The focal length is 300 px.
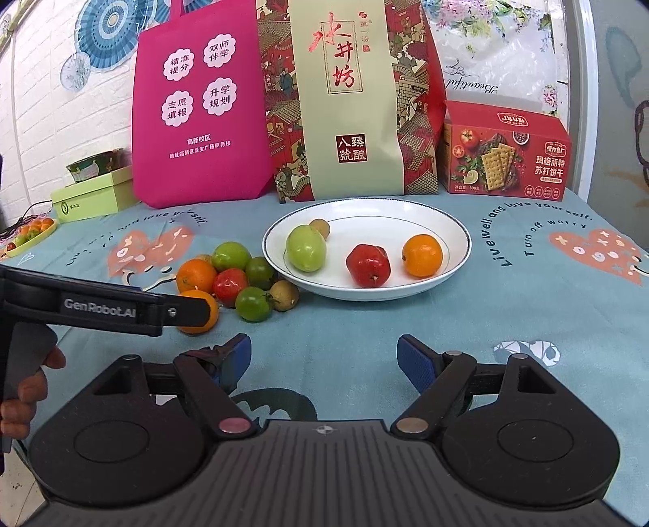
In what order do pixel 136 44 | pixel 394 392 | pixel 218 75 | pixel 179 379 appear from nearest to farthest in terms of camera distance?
pixel 179 379 → pixel 394 392 → pixel 218 75 → pixel 136 44

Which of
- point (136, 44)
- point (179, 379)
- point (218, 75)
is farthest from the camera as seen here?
point (136, 44)

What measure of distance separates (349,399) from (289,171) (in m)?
0.369

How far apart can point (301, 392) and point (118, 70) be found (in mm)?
854

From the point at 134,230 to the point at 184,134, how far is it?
0.200 metres

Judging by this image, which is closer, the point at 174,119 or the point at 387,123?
the point at 387,123

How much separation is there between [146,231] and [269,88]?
0.277 meters

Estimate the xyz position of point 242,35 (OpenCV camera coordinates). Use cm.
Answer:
(-14.6, -40.1, 40.2)

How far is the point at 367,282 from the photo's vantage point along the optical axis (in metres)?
0.239

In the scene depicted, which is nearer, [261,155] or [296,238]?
[296,238]

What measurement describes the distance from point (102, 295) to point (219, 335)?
4.58 inches

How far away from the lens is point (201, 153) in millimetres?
470

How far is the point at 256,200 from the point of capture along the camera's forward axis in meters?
0.489

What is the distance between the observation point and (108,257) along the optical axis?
0.348 m

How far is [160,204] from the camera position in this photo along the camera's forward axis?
0.503 meters

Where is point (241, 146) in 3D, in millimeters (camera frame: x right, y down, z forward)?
(-138, -193, 459)

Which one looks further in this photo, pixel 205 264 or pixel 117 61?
pixel 117 61

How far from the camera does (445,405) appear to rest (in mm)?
63

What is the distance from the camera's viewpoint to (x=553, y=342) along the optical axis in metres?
0.161

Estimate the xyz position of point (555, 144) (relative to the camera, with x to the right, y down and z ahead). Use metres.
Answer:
(0.373, -0.195, 0.356)

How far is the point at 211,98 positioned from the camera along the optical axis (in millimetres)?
444

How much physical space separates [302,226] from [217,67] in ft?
1.256

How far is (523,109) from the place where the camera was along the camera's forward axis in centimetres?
45.9
